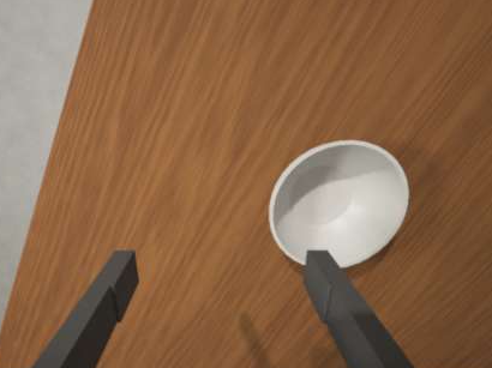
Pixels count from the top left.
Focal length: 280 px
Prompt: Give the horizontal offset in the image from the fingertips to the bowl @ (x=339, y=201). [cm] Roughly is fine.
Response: right 12 cm

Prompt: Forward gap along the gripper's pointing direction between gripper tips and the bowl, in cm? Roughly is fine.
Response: ~15 cm

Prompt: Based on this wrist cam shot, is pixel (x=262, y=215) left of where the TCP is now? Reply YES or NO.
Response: NO

